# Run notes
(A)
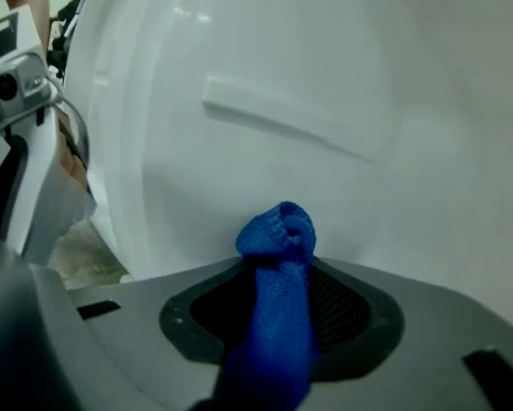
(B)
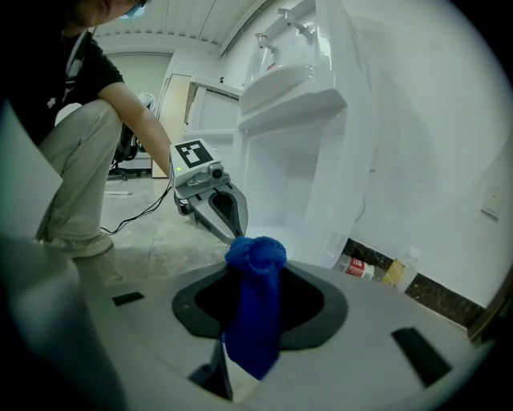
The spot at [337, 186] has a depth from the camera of 15 cm.
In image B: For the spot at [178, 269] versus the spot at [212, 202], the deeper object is the spot at [178, 269].
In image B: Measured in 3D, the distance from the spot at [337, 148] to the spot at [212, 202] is 21 cm.
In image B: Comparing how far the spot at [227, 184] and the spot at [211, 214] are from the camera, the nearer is the spot at [211, 214].
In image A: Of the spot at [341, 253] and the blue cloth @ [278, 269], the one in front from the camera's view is the blue cloth @ [278, 269].
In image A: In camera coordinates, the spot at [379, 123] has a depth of 9 cm.
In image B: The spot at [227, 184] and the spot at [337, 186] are 19 cm apart.
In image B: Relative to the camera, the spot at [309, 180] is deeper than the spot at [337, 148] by 22 cm.
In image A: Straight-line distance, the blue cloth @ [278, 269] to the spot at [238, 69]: 11 cm.
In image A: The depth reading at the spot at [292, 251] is 10 cm.
